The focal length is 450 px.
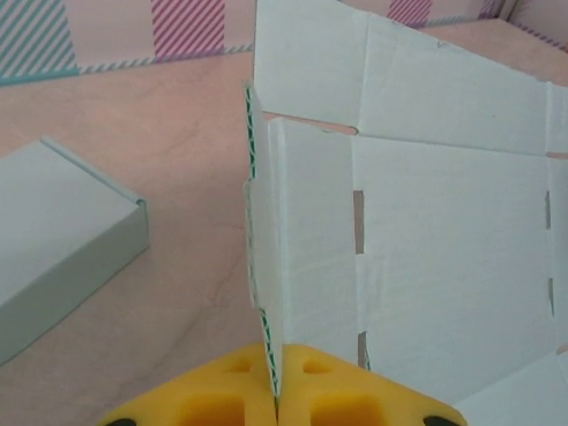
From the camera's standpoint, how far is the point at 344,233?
0.438 feet

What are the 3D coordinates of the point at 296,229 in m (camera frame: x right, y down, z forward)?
(0.003, 0.004, 0.115)

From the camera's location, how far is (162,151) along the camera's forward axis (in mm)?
384

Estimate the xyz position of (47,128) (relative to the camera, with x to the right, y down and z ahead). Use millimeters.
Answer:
(-207, -74, 388)

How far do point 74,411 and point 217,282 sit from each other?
0.108 meters

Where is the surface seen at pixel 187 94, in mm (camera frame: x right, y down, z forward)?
(-98, -121, 454)

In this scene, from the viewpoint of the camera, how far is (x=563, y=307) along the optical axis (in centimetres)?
23.7

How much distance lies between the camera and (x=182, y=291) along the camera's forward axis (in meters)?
0.288

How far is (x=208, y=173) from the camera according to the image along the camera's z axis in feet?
1.220

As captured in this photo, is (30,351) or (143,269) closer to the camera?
(30,351)

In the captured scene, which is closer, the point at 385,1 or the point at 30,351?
the point at 30,351

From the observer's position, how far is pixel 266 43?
11.4cm

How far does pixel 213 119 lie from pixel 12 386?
0.901 ft

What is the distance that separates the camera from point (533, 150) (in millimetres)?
215

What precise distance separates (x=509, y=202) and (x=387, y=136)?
0.087 meters

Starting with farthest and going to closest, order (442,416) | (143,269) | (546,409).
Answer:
(143,269) > (546,409) > (442,416)

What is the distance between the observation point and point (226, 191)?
360 mm

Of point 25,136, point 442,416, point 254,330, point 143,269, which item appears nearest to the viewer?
point 442,416

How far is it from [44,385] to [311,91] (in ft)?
0.700

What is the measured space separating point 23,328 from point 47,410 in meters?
0.045

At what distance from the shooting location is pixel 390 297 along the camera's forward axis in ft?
0.489

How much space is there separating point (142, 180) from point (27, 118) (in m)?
0.136

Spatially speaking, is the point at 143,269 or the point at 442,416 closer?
the point at 442,416
